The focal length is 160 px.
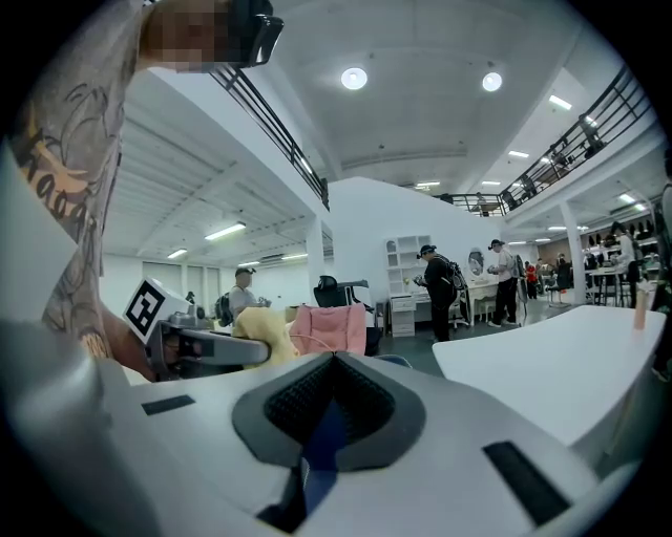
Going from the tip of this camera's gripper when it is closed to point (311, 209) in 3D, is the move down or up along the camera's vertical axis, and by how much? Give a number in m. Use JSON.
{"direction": "up", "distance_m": 1.115}

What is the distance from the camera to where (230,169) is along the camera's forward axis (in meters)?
1.466

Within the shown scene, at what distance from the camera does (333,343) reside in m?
1.265

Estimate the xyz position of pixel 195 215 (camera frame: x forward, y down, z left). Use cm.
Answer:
(220.9, -102.6, 253.4)

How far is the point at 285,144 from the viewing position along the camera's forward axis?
2.075m

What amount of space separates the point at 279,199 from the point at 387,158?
16.745 feet

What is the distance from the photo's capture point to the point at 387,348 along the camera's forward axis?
7.195ft

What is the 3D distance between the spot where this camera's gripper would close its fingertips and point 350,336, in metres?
1.209

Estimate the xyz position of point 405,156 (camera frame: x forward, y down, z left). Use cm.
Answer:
(505.8, -448.3, -267.1)

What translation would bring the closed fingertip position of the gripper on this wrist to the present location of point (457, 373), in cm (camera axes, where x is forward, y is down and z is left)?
(24.5, 24.5, -36.0)

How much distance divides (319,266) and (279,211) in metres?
1.355

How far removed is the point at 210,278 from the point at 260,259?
2037 mm

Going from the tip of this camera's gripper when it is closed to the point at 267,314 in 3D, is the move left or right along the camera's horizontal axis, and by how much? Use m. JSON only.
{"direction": "left", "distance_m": 0.082}

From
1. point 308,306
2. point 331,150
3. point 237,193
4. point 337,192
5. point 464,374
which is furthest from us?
point 331,150

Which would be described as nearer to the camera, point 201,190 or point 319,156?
point 201,190

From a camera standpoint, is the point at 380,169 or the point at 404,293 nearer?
the point at 404,293

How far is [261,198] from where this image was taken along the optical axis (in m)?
2.332

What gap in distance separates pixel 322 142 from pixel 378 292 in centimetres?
424.0

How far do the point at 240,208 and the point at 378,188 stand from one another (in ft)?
9.368

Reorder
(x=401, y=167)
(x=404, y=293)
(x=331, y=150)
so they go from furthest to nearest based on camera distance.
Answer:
(x=401, y=167) → (x=331, y=150) → (x=404, y=293)

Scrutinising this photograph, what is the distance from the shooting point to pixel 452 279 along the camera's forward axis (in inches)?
71.36

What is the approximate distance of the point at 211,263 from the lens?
4.884m

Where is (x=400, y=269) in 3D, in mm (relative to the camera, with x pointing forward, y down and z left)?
(2957, -65, -1240)

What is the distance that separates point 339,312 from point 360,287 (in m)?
0.843

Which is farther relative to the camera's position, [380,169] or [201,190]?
[380,169]

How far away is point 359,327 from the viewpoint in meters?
1.204

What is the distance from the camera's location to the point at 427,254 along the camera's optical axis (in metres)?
2.069
